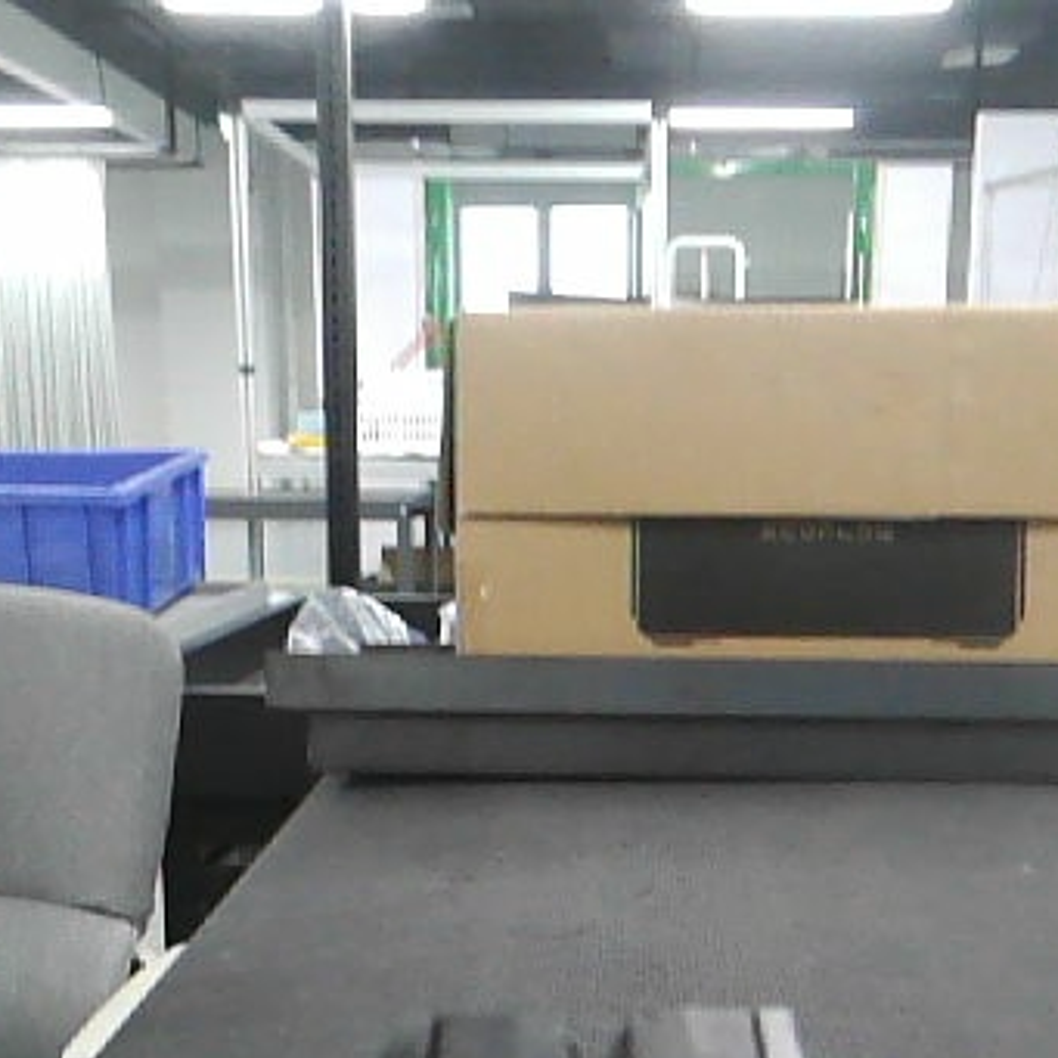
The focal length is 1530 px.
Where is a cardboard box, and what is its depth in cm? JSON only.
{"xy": [820, 479], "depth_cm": 94.0}
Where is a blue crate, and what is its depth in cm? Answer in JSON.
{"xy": [66, 519], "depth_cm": 149.2}
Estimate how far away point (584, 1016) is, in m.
0.594
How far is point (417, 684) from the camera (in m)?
0.939
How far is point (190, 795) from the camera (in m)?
1.268
